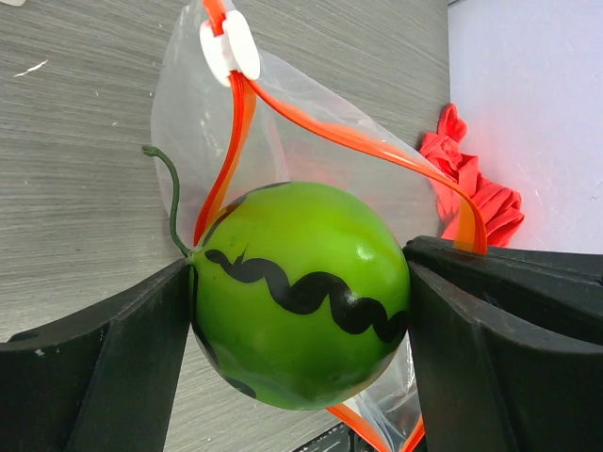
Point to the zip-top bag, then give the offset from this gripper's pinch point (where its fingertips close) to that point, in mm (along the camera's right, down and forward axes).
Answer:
(311, 151), offset (14, -110, 299)

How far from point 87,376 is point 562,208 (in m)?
0.77

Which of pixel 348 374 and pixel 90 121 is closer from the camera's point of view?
pixel 348 374

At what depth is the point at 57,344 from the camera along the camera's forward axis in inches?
2.55

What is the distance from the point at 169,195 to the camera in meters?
0.33

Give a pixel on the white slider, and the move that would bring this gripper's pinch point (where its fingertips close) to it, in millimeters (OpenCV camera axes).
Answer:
[229, 47], offset (-20, -73, -36)

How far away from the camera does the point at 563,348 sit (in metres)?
0.06

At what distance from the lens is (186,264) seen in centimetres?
13.8

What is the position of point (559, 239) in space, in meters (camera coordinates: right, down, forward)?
(0.461, 0.021, 0.655)

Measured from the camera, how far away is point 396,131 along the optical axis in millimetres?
582

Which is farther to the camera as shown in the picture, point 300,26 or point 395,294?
point 300,26

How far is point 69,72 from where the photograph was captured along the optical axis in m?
0.27

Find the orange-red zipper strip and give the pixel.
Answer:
(358, 141)

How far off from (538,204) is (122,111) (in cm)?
69.7

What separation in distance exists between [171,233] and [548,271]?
27.6 centimetres

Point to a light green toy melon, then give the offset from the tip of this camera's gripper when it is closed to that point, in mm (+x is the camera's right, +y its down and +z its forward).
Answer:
(301,306), offset (2, 5, -45)

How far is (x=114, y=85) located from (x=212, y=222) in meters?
0.23

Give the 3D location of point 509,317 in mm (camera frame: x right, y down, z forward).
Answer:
(51, 22, 90)

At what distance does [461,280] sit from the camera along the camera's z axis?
5.39 inches

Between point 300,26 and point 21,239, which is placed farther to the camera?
point 300,26

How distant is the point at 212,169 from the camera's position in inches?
13.87
